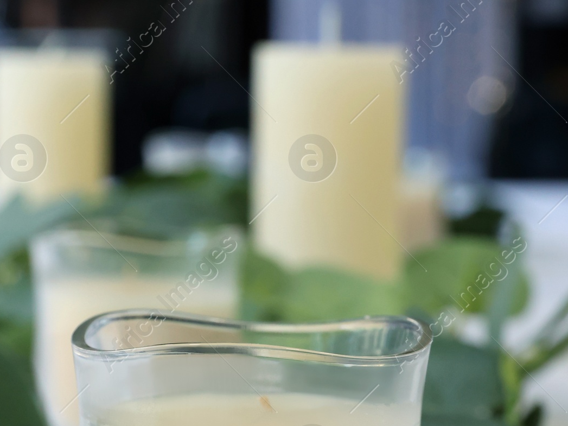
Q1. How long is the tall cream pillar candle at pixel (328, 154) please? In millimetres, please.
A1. around 100 mm

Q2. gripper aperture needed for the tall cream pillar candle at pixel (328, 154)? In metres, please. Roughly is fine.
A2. roughly 0.07 m

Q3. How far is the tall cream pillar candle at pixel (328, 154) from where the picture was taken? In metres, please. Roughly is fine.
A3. The depth is 0.89 m.

